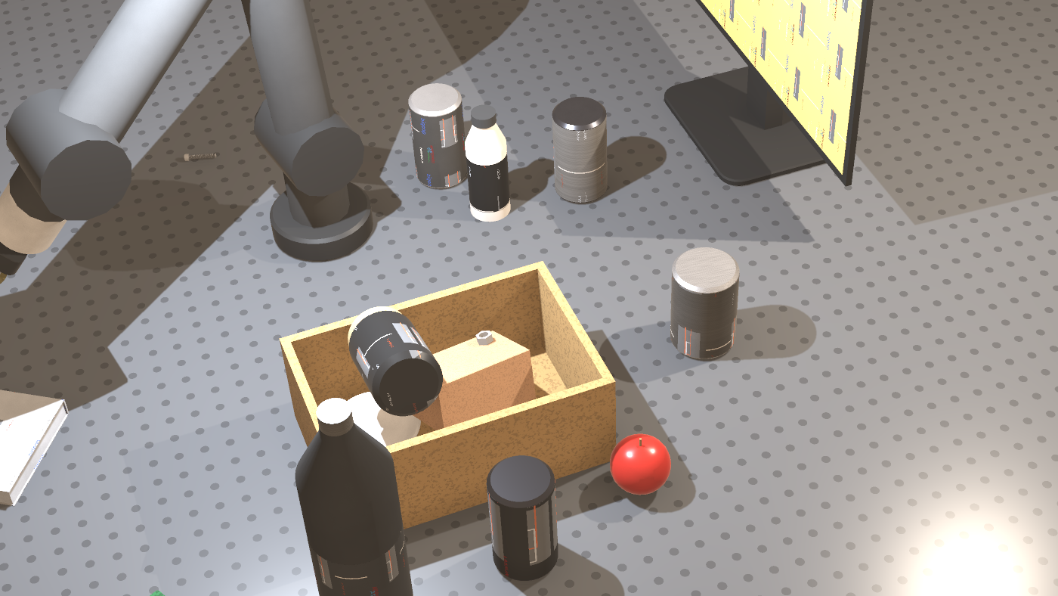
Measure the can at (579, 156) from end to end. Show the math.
Actual size ≈ 13.3 cm
Edges: (579, 97), (580, 203)
Apparent size = √((580 − 579)² + (203 − 97)²) = 106 px
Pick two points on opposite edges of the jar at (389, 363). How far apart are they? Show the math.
Actual size ≈ 7.1 cm
Edges: (364, 380), (423, 341)
Apparent size = √((423 − 364)² + (380 − 341)²) = 71 px
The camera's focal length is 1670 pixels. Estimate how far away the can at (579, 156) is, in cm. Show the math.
Distance = focal length × actual size ÷ apparent size = 1670 × 13.3 ÷ 106 = 209.5 cm
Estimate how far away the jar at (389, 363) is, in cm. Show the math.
Distance = focal length × actual size ÷ apparent size = 1670 × 7.1 ÷ 71 = 167.0 cm
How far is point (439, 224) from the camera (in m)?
2.074
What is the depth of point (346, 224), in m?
2.028
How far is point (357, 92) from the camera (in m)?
2.281
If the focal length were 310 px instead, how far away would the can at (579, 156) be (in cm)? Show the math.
Distance = focal length × actual size ÷ apparent size = 310 × 13.3 ÷ 106 = 38.9 cm
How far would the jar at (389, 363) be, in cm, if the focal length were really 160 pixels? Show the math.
Distance = focal length × actual size ÷ apparent size = 160 × 7.1 ÷ 71 = 16.0 cm
